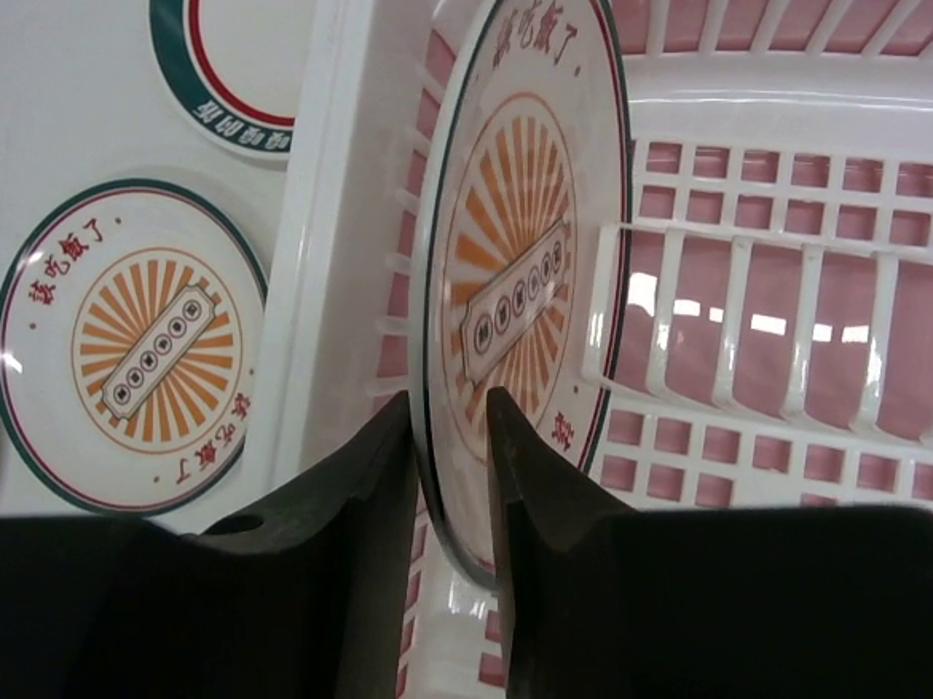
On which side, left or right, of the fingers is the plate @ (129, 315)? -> Left.
